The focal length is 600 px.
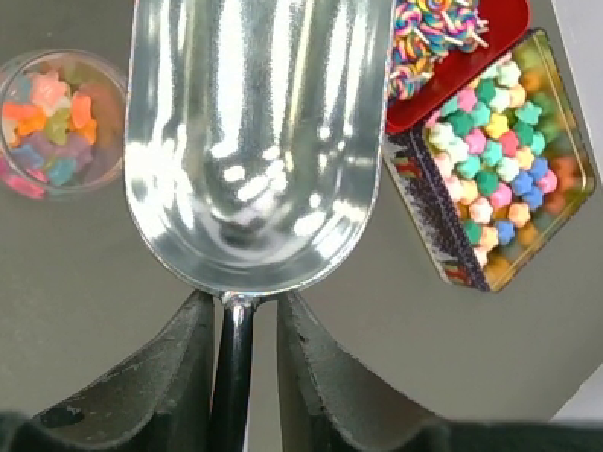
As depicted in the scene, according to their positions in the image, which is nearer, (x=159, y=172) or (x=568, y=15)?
(x=159, y=172)

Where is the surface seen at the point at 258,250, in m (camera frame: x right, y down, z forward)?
(-0.010, 0.006, 0.140)

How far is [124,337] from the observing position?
40.0 centimetres

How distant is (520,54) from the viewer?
55.5cm

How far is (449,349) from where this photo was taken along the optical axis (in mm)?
570

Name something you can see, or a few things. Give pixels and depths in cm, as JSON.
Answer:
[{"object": "empty scoop", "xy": [247, 81], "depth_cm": 13.9}, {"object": "jar", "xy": [49, 124], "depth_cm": 33.5}]

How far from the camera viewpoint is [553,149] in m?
0.60

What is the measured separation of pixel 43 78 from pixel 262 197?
24.3 centimetres

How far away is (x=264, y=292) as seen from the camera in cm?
13.7

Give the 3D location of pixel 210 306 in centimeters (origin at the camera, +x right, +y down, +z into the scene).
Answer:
(-2.0, 1.8, 13.3)

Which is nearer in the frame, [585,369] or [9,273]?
[9,273]

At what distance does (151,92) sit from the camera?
138mm

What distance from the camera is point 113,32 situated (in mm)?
379

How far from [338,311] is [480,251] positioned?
15.1 centimetres

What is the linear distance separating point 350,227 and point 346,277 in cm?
35.7

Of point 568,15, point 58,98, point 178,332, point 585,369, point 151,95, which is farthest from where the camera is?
point 585,369

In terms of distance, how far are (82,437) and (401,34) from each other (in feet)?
1.53

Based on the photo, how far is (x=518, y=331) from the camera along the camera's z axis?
62.0cm
